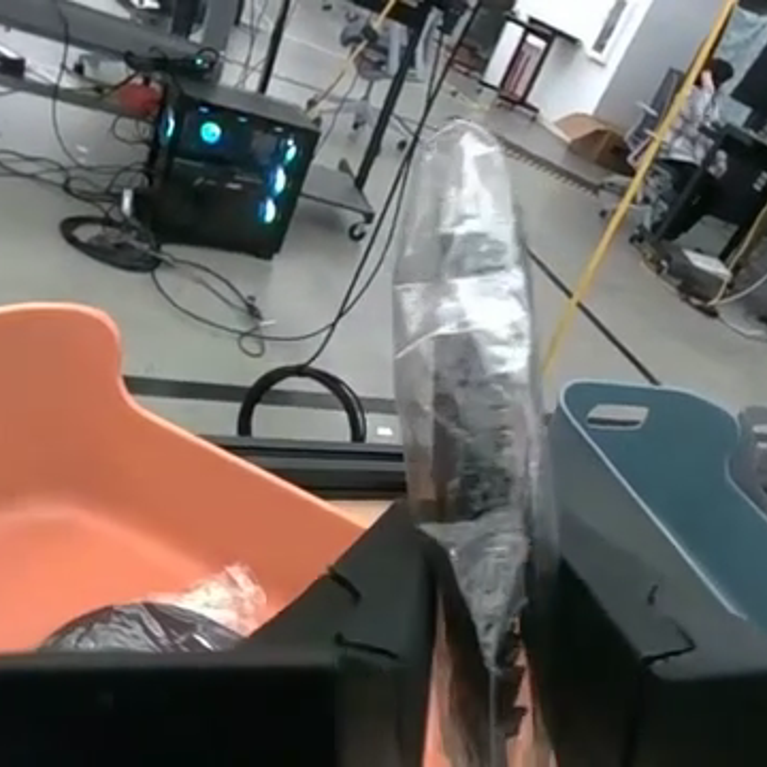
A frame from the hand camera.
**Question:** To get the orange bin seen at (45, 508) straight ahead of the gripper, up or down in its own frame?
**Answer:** The gripper should go down.

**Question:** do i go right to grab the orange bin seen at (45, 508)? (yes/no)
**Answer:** no

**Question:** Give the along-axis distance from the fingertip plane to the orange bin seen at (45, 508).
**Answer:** 0.119 m ahead.

